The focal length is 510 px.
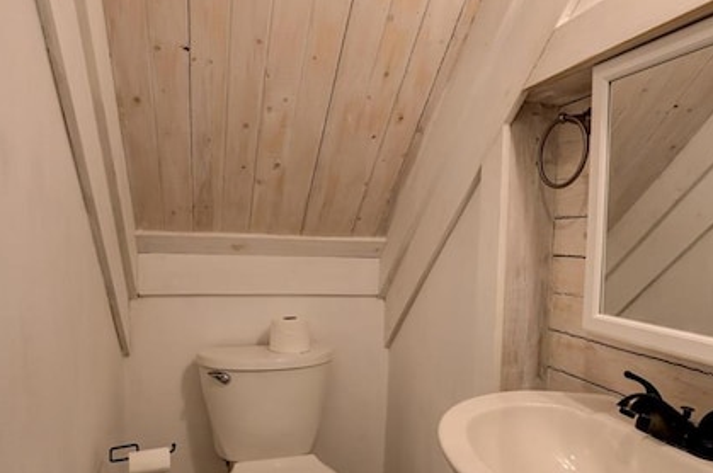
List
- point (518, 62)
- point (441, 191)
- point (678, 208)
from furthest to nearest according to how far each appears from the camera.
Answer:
point (441, 191)
point (518, 62)
point (678, 208)

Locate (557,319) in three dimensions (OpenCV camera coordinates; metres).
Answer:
(0.53, 0.22, 1.37)

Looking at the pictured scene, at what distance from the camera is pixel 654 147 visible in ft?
3.41

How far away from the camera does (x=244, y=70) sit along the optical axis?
1.50 metres

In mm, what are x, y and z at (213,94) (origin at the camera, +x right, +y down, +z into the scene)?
(-424, -418, 1540)

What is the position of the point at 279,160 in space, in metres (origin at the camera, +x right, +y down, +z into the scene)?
(-0.26, -0.26, 1.76)

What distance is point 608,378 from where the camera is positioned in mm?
1212

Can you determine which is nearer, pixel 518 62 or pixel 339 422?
pixel 518 62

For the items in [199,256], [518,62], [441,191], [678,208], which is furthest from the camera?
[199,256]

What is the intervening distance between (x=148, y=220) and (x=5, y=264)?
1079 millimetres

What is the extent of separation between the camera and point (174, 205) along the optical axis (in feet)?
6.04

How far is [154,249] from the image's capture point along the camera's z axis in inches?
76.4

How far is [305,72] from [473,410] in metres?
1.04

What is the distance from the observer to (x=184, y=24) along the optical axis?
54.4 inches

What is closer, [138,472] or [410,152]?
[138,472]

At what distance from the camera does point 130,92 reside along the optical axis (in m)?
1.49

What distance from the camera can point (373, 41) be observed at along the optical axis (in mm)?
1486

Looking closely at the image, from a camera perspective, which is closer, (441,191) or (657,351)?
(657,351)

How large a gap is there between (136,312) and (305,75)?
3.61 feet

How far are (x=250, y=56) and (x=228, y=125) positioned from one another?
0.24 m

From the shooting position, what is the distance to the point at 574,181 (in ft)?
4.33

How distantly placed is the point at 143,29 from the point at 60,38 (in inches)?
14.2

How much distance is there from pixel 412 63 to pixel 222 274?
107 centimetres
